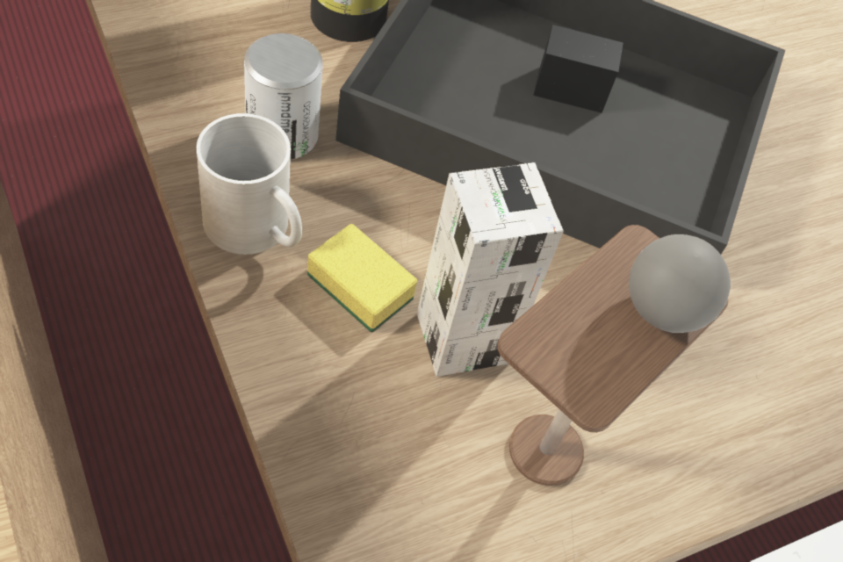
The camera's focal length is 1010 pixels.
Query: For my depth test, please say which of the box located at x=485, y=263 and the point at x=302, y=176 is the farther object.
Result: The point at x=302, y=176.
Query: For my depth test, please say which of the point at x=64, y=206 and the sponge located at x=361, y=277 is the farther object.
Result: The point at x=64, y=206.
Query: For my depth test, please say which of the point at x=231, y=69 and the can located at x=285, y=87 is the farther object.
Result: The point at x=231, y=69.
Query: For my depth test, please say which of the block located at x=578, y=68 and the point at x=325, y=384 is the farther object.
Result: The block located at x=578, y=68.
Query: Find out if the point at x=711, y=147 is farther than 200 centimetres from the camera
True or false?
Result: False.
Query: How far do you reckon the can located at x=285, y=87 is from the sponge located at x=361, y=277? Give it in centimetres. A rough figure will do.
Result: 19 centimetres.
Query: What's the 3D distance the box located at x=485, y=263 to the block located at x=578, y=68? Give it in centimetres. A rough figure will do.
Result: 39 centimetres.
